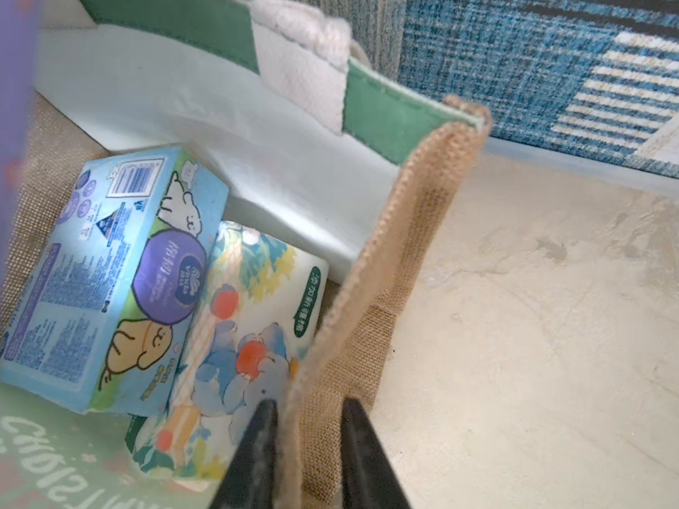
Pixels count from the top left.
> Any idea how wide the light blue pack is, in centimetres? Roughly is fine. Spell it out.
ten centimetres
> Tell me which of the bag at <155, 58> and the light blue pack is more distant from the lens.
the light blue pack
